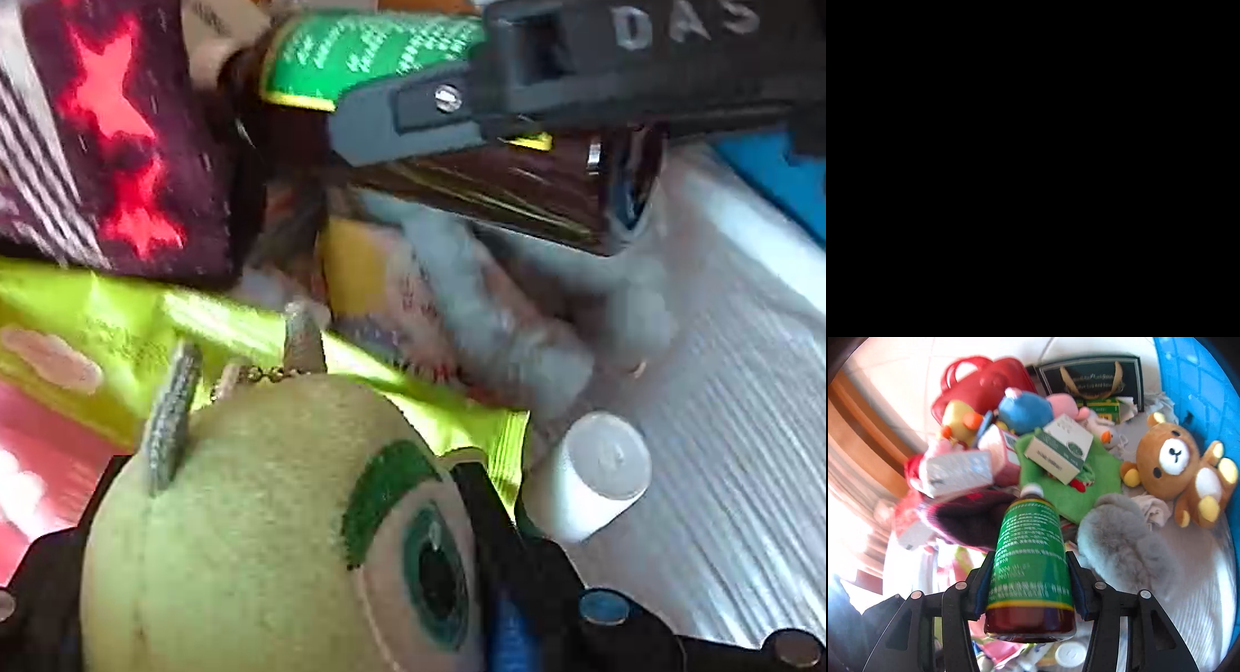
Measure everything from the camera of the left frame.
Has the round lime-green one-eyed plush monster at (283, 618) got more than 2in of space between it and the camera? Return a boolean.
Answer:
True
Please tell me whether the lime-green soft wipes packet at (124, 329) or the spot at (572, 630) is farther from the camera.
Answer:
Probably the lime-green soft wipes packet at (124, 329).
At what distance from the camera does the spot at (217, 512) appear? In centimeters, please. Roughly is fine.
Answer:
The spot at (217, 512) sits about 7cm away.
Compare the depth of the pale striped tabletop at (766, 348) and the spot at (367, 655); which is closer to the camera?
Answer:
The spot at (367, 655), by the look of it.
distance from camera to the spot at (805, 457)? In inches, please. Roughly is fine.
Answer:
Close to 13in.
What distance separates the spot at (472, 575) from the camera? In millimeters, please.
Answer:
The camera is 93mm from the spot at (472, 575).
